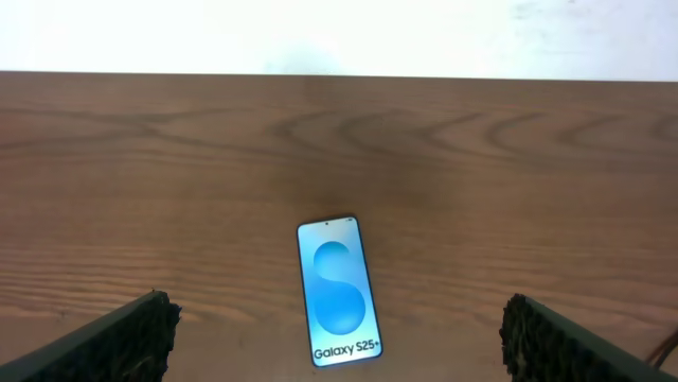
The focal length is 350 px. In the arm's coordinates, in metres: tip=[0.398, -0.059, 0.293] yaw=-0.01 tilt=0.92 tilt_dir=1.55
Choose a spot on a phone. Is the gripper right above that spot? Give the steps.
Phone: at (344, 337)
Where the gripper would land: (334, 348)
Error right in the picture ≈ 0.011 m
Error up in the picture ≈ 0.010 m
Picture right, in the arm's axes = (cos(yaw), sin(yaw)) = (cos(-0.01), sin(-0.01)) = (1.000, -0.010)
Picture up, in the arm's axes = (-sin(yaw), cos(yaw)) = (0.010, 1.000)
Move = error right × picture right + error up × picture up = 0.011 × (1.000, -0.010) + 0.010 × (0.010, 1.000) = (0.011, 0.010) m
New position = tip + move = (0.398, -0.059) + (0.011, 0.010) = (0.409, -0.049) m
Length of the move = √(0.011² + 0.010²) = 0.015 m
Lined up (within 0.02 m)? 0.015 < 0.02, so yes
